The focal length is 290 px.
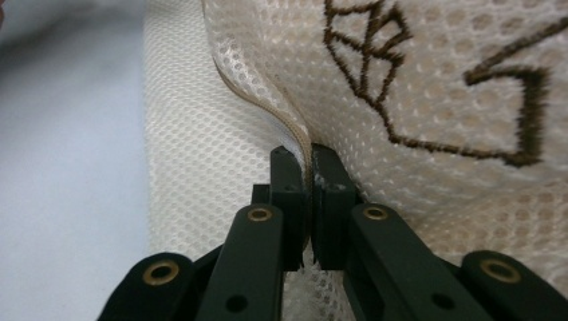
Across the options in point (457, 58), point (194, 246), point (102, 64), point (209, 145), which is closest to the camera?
point (457, 58)

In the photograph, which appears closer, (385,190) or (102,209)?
(385,190)

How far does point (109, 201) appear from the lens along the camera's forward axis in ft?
0.463

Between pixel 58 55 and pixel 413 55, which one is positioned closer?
pixel 413 55

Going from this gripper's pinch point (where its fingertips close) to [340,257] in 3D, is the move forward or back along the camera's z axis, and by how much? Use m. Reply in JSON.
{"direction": "back", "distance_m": 0.030}

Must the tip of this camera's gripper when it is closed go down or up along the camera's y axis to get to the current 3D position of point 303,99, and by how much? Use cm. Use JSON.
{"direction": "up", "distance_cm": 2.9}

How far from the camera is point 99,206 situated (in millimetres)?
141

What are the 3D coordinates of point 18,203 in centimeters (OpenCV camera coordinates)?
(-13.8, 2.2, 15.0)

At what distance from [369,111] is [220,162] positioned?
71 mm

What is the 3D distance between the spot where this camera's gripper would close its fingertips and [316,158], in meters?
0.019

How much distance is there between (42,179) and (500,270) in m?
0.197

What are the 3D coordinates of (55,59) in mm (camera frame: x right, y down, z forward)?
(-149, -67, 190)

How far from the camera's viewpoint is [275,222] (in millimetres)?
71

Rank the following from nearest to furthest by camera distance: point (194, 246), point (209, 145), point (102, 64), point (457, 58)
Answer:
point (457, 58) → point (194, 246) → point (209, 145) → point (102, 64)

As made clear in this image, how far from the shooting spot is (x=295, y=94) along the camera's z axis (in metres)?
0.097

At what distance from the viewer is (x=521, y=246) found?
0.238 ft

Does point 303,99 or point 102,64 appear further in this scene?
point 102,64

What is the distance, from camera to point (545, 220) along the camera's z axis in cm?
6.7

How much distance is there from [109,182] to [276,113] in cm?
9.9

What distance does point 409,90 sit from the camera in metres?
0.067

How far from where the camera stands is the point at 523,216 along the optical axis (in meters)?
0.069

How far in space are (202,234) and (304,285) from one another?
0.042 metres

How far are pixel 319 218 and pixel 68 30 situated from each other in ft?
0.728

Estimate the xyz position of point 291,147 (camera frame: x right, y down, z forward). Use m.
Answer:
(0.003, -0.005, 0.108)

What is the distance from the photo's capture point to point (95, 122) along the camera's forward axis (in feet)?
0.529

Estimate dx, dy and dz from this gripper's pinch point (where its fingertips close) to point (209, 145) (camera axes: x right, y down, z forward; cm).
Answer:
(-4.2, -1.6, 2.0)
